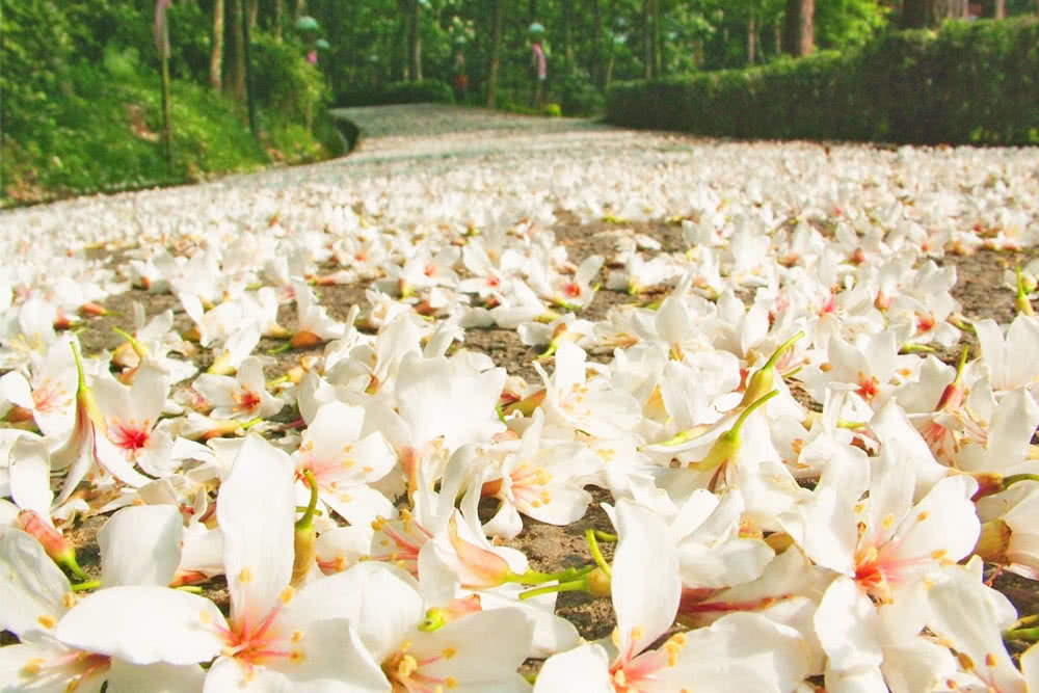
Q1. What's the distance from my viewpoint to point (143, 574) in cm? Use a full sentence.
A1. The distance between the lens and point (143, 574) is 17.1 cm.

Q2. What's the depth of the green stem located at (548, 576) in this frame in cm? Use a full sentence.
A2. Looking through the camera, the green stem located at (548, 576) is about 17.4 cm away.

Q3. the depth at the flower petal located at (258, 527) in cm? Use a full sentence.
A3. Relative to the camera, the flower petal located at (258, 527) sits at a depth of 17.1 cm.

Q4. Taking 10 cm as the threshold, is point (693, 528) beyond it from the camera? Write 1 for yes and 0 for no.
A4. 1

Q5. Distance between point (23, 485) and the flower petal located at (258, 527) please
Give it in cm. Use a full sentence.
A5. Going straight from point (23, 485) to the flower petal located at (258, 527) covers 3.8 cm.

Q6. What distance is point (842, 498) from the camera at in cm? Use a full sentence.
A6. By my estimate, point (842, 498) is 17.3 cm from the camera.

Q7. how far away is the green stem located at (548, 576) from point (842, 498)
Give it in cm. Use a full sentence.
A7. A string stretched from point (842, 498) to the green stem located at (548, 576) would measure 4.3 cm.

